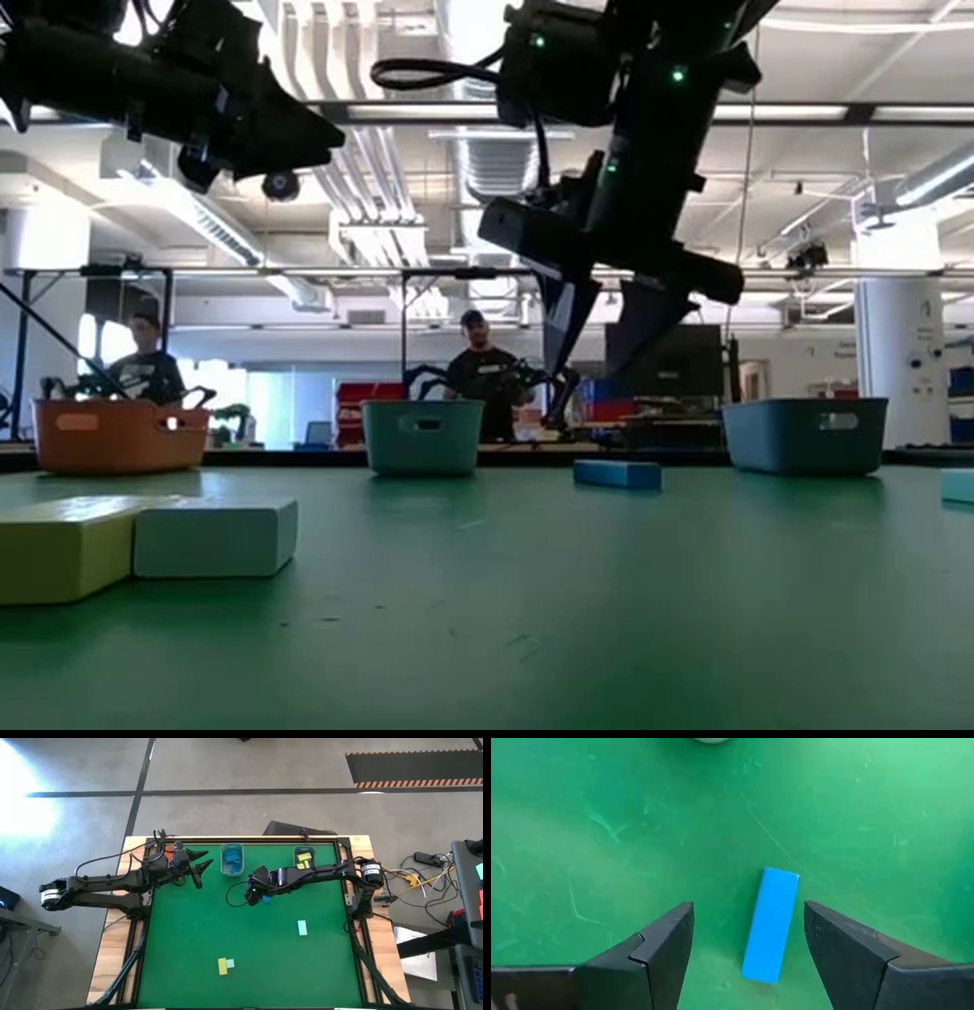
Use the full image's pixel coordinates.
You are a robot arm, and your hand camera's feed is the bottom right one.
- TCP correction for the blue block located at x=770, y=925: right by 1.6 cm, down by 3.6 cm
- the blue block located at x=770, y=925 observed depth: 16.4 cm
